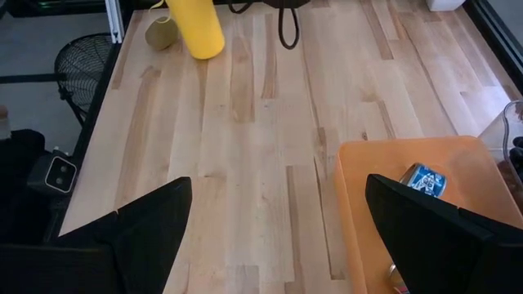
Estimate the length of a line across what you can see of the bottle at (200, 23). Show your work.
Actual span ≈ 6.9 cm
Edge pixels: (181, 31), (217, 18)
Span in the image = √((217 - 181)² + (31 - 18)²) = 38 px
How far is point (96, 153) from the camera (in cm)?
42.1
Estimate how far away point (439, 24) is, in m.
0.54
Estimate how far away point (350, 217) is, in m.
0.29
